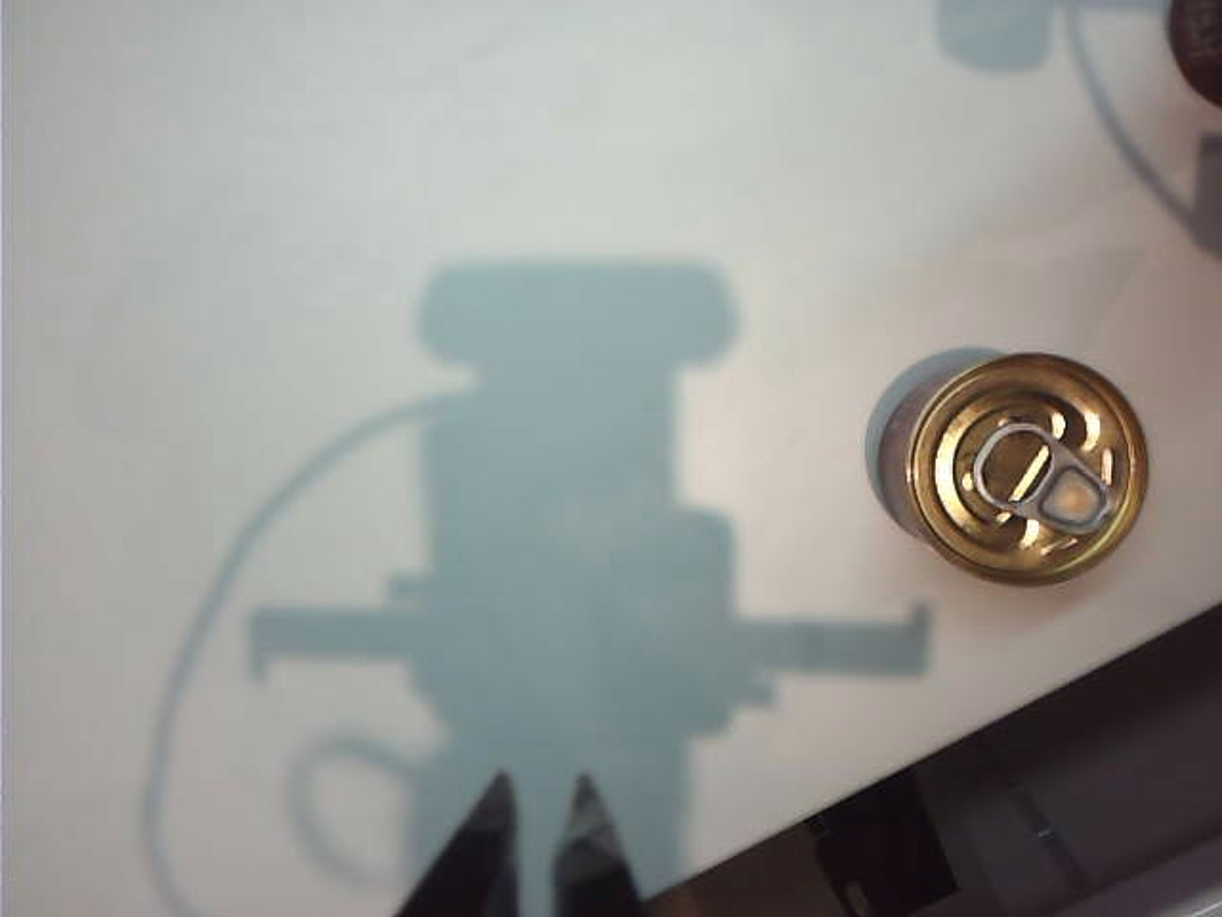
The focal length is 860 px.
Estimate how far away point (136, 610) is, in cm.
26.3
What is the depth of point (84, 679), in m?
0.266
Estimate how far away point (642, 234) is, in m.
0.243
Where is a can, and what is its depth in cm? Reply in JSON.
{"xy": [1012, 463], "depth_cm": 20.6}
